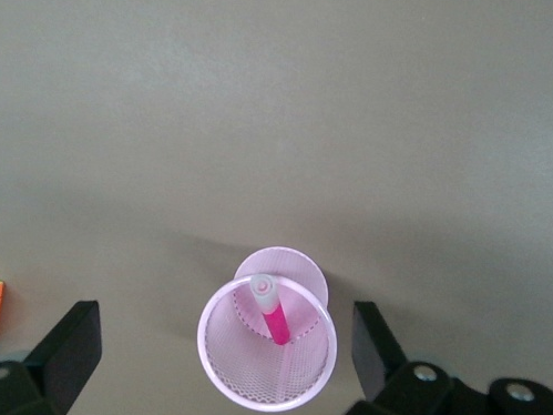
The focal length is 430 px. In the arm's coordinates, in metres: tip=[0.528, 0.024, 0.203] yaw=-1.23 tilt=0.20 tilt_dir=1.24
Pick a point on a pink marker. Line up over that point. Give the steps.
Pink marker: pixel (264, 287)
Where the gripper would land: (264, 272)
Gap right in the image ≈ 0.000 m
Gap up in the image ≈ -0.008 m
Image right, in the arm's axes = (cos(yaw), sin(yaw)) = (cos(-1.23), sin(-1.23)) = (0.334, -0.942)
Image up, in the arm's axes = (-sin(yaw), cos(yaw)) = (0.942, 0.334)
Move = gap right × image right + gap up × image up = 0.000 × (0.334, -0.942) + (-0.008) × (0.942, 0.334) = (-0.008, -0.003) m
Target = tip + move = (0.528, 0.024) + (-0.008, -0.003) = (0.520, 0.021) m
Distance to move = √((-0.008)² + (-0.003)²) = 0.009 m
Lined up already (within 0.02 m)? 0.009 < 0.02, so yes
